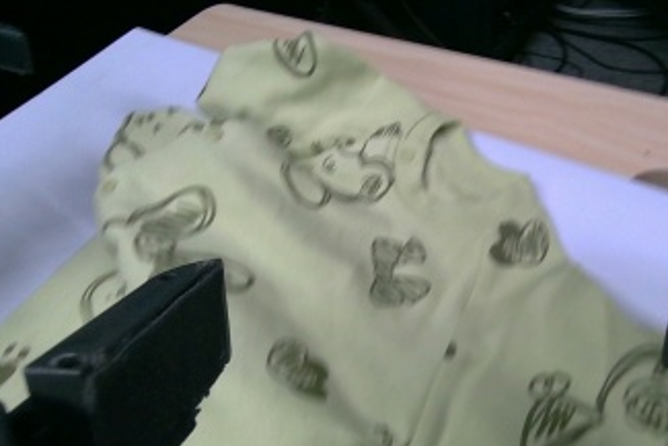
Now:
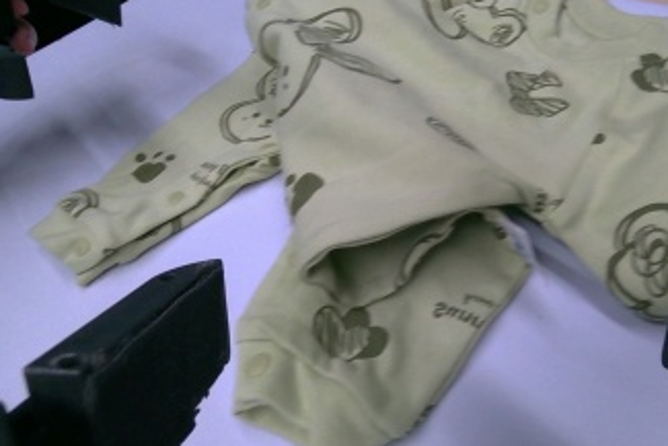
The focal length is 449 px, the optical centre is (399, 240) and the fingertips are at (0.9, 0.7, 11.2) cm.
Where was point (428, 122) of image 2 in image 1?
[269, 361]
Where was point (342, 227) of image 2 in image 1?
out of view
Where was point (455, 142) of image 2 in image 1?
[294, 393]
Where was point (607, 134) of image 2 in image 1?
[458, 343]
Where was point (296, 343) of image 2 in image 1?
out of view
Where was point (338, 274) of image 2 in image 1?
out of view
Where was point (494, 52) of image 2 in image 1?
[360, 214]
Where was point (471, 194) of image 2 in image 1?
out of view
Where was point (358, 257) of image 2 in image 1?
out of view
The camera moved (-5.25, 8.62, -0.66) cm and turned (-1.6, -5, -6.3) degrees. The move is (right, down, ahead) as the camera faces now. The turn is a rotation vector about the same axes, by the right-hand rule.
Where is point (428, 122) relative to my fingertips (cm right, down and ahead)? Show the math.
In image 1: (269, 361)
Lens distortion: small
Corrected for the turn = (269, 361) rotated by (1.6, 5, 6.3) degrees = (300, 333)
Disparity in y = 333 - 122 = 211 px
Pixels from centre = 333 - 240 = 93 px
Depth = (focal length × move down - pixels from centre × move ahead) / disparity = (449 × 8.62 - 93 × (-0.66)) / 211 = (3870.38 - (-61.38)) / 211 = 3931.76 / 211 = 18.6 cm
Right of the camera = (x - centre x) × depth / focal length = (428 - 399) × 18.6 / 449 = 1.2 cm
Down from the camera = (y - centre y) × depth / focal length = (122 - 240) × 18.6 / 449 = -4.9 cm
Offset = (right, down, depth) - fingertips = (1.2, -4.9, 18.6) - (0.9, 0.7, 11.2) = (0.3, -5.6, 7.4) cm
Would the fingertips close on that exact spot? no
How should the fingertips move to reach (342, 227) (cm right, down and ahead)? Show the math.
In image 1: out of view, so can't triangulate
Depth ≈ 16.0 cm
Right of the camera = (x - centre x) × depth / focal length = (342 - 399) × 16.0 / 449 = -2.0 cm
Down from the camera = (y - centre y) × depth / focal length = (227 - 240) × 16.0 / 449 = -0.5 cm
Offset = (right, down, depth) - fingertips = (-2.0, -0.5, 16.0) - (0.9, 0.7, 11.2) = (-2.9, -1.2, 4.8) cm
Would the fingertips close on that exact spot? no
